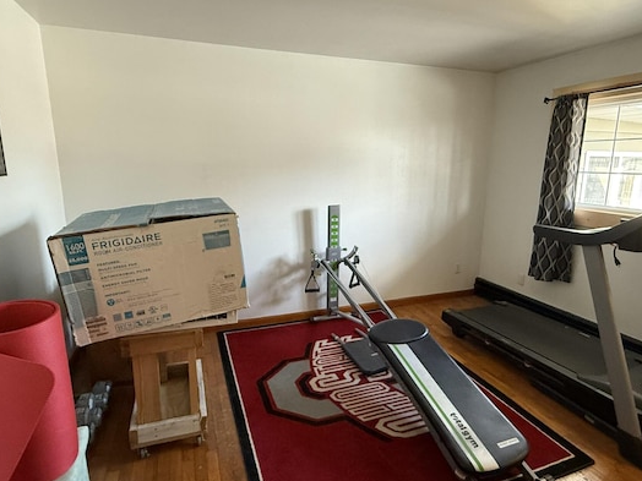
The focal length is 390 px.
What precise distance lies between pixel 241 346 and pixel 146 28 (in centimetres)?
232

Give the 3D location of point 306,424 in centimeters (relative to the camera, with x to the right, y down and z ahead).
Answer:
(-7, 100, 209)

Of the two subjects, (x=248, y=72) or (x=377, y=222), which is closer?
(x=248, y=72)

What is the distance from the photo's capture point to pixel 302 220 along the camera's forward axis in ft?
11.2

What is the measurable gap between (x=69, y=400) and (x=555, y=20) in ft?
10.2

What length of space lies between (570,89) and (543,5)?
117 cm

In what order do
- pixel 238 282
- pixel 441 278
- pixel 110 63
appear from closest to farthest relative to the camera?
pixel 238 282 → pixel 110 63 → pixel 441 278

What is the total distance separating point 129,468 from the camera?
183 centimetres

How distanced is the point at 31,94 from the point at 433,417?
2846 mm

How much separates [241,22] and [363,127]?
134 cm

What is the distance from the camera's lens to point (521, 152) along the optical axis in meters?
3.53

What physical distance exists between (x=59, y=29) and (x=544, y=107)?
3.71 metres

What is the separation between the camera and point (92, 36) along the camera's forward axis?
268 cm

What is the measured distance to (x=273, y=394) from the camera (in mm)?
2366

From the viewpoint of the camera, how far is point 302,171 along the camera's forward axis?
332 centimetres

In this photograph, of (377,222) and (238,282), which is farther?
(377,222)

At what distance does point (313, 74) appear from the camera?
3187 mm

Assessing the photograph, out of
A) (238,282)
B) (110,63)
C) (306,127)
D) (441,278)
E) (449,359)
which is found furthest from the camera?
(441,278)

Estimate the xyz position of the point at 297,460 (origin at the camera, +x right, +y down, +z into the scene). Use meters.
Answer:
(-0.11, 1.06, 1.84)

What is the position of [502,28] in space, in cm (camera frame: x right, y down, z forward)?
(118, -137, 245)

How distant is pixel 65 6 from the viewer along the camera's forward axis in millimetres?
2273

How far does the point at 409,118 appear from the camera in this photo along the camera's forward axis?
3.54m

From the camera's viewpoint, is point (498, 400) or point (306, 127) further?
point (306, 127)
